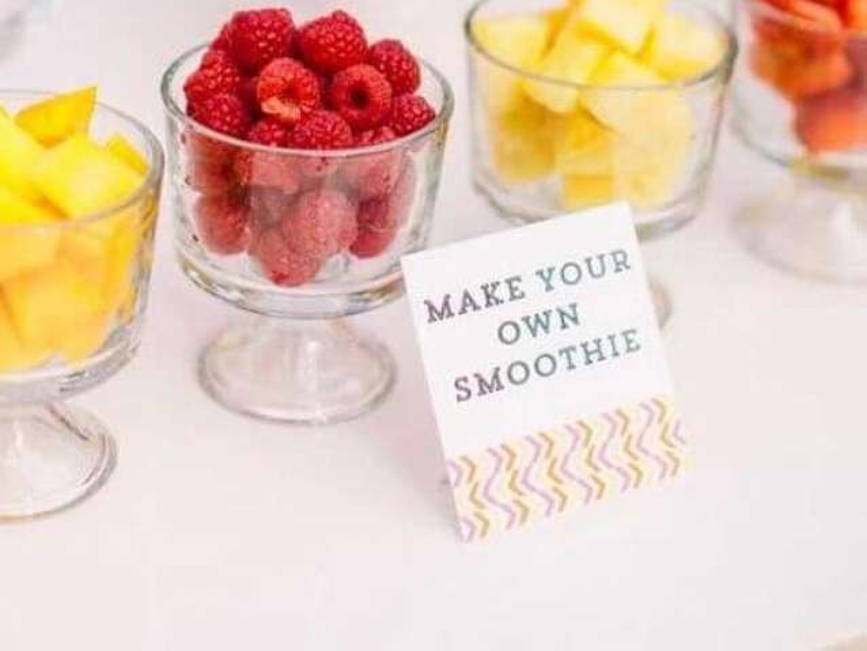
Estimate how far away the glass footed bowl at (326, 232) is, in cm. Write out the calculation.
Edges: (208, 43), (208, 393)
Physical size ≈ 10.7 cm
Size in the image = 393 - 43 = 350 px
Focal length ≈ 3370 px
Depth = focal length × physical size / size in the image = 3370 × 10.7 / 350 = 103.0 cm
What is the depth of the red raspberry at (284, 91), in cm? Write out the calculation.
Edges: (289, 57), (289, 125)
Physical size ≈ 2.1 cm
Size in the image = 125 - 57 = 68 px
Depth = focal length × physical size / size in the image = 3370 × 2.1 / 68 = 104.1 cm
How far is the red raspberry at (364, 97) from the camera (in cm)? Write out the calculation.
Edges: (363, 62), (363, 132)
Physical size ≈ 2.2 cm
Size in the image = 132 - 62 = 70 px
Depth = focal length × physical size / size in the image = 3370 × 2.2 / 70 = 105.9 cm
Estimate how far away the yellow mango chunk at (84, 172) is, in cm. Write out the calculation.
Edges: (35, 175), (146, 175)
Physical size ≈ 3.3 cm
Size in the image = 146 - 35 = 111 px
Depth = focal length × physical size / size in the image = 3370 × 3.3 / 111 = 100.2 cm
